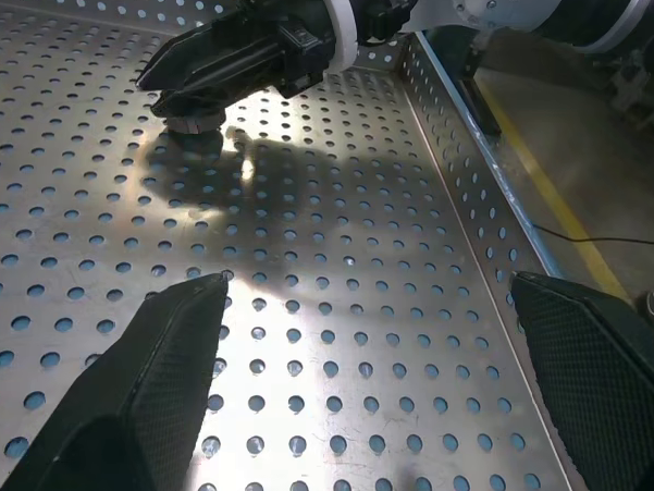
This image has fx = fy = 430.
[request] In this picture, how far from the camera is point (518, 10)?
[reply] The depth is 26.4 cm.
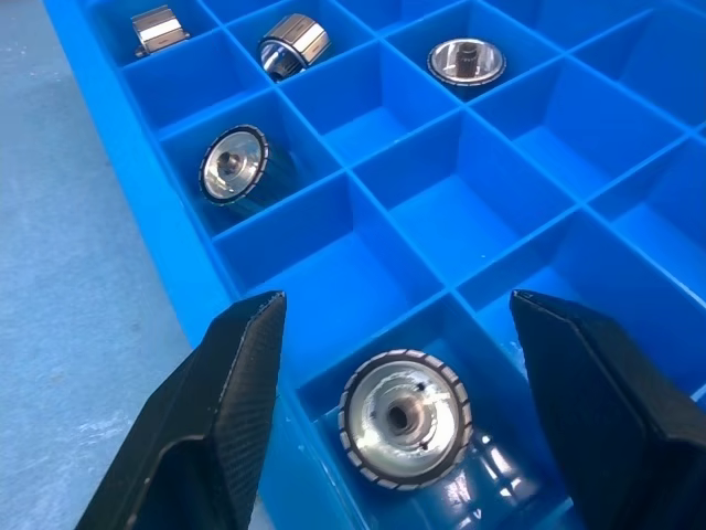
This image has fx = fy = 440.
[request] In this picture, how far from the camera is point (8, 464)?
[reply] The depth is 14.5 cm.
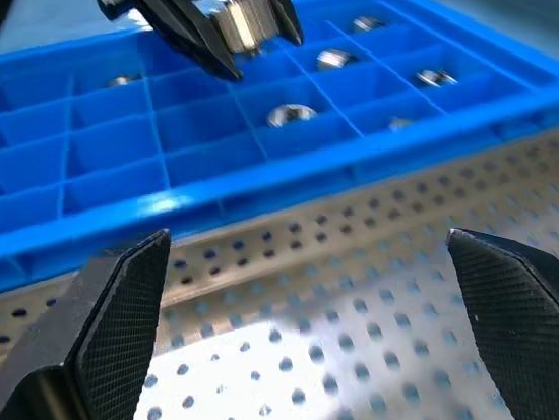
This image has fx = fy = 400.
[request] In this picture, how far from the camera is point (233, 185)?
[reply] The depth is 17.7 cm.
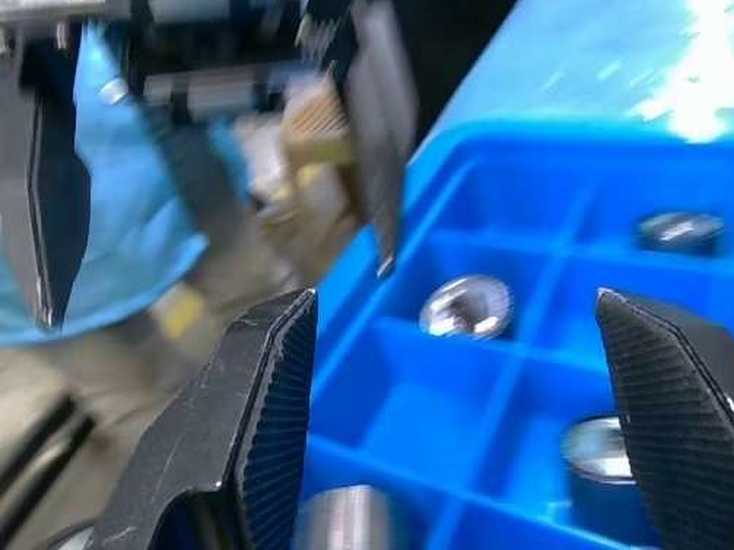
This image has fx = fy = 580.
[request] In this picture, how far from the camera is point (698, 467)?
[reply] The depth is 7.0 cm.
